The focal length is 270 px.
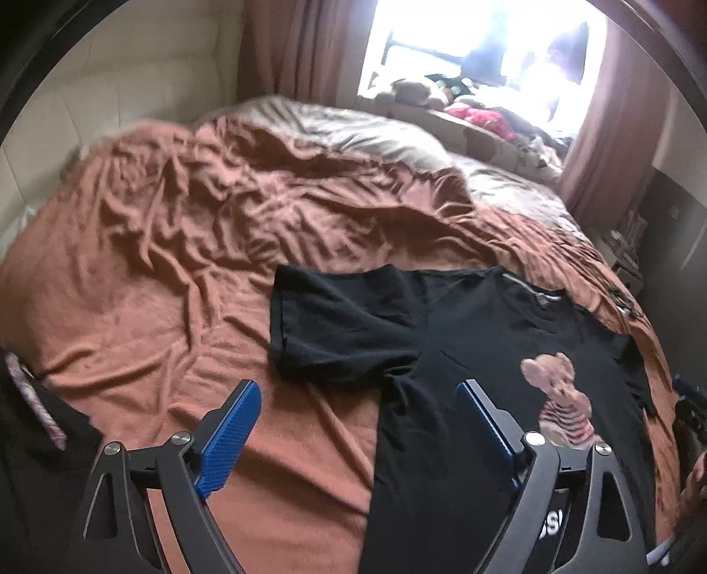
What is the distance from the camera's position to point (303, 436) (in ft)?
0.74

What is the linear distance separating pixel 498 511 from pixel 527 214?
0.85 meters

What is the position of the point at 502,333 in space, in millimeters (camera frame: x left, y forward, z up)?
(-215, 358, -40)

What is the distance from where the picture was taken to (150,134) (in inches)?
13.72

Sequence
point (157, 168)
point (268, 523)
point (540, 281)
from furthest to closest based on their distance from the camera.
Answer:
point (540, 281), point (157, 168), point (268, 523)

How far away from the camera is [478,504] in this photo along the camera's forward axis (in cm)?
18.9

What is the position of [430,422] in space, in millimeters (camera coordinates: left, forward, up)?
(-75, 249, -117)

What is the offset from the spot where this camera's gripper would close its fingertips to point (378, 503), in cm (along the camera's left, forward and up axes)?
(-2.0, 5.5, -13.2)

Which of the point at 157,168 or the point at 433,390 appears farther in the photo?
the point at 157,168

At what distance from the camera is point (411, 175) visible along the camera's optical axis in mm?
620

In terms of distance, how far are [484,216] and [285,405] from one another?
2.056 feet

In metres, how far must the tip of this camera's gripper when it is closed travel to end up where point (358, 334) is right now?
0.18

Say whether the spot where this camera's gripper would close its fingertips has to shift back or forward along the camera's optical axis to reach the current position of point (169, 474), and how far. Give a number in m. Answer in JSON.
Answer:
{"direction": "back", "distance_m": 0.079}

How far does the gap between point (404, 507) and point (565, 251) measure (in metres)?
0.77

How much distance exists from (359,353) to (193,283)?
0.24 m

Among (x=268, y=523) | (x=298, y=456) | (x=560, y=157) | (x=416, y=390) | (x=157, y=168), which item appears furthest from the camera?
(x=560, y=157)

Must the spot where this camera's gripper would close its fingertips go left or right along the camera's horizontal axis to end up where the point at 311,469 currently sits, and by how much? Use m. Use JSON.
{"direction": "left", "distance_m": 0.036}

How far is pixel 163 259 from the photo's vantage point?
0.32 m

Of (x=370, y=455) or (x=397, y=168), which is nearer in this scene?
(x=370, y=455)

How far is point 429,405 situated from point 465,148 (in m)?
1.34

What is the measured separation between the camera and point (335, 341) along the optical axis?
29.6 cm

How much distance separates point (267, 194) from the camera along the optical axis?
446mm

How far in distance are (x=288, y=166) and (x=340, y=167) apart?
12.3cm

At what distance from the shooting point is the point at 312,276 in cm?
35.0

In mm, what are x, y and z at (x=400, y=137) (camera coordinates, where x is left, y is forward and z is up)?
(-140, 721, 520)

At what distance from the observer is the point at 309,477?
0.19 m

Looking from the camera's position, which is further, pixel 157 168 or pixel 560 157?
pixel 560 157
